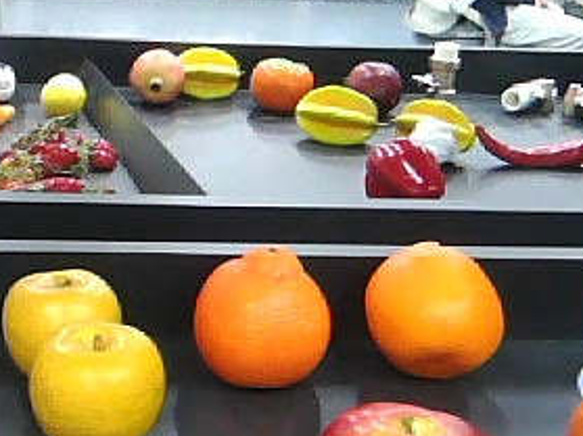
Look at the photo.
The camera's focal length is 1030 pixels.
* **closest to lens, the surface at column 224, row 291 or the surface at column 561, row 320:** the surface at column 224, row 291
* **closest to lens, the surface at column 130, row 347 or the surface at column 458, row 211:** the surface at column 130, row 347
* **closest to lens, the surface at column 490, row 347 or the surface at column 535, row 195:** the surface at column 490, row 347
